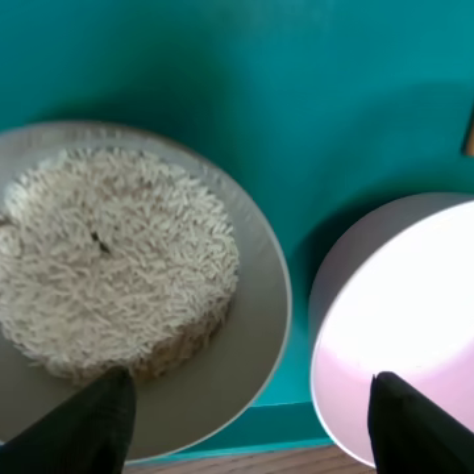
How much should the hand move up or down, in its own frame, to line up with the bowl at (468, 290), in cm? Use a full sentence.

Go 3.1cm down.

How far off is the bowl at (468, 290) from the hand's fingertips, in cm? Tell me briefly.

Distance from the fingertips to the bowl at (468, 290): 13.4cm.

